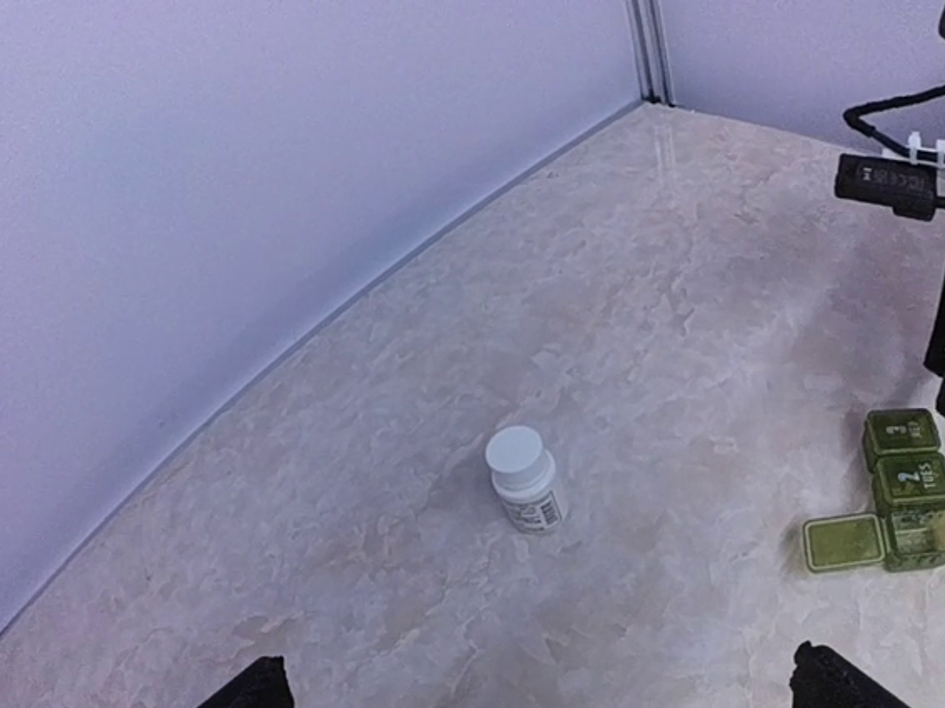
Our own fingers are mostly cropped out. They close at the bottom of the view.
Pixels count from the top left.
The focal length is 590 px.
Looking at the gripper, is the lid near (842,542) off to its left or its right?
I'd say right.
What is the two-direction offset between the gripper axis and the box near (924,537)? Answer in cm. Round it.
To line the gripper up with the box near (924,537) in its own frame, it should move 19 cm to the right and 8 cm down.
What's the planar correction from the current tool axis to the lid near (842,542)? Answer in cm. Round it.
Move 15 cm to the right and 9 cm down.
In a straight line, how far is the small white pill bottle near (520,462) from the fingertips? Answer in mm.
I'd put it at 185 mm.
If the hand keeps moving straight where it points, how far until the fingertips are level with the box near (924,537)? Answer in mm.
The box near (924,537) is 120 mm ahead.
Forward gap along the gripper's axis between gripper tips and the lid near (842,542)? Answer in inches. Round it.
5 in in the pointing direction.
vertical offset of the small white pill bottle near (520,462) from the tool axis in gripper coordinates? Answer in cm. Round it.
Go 6 cm down.
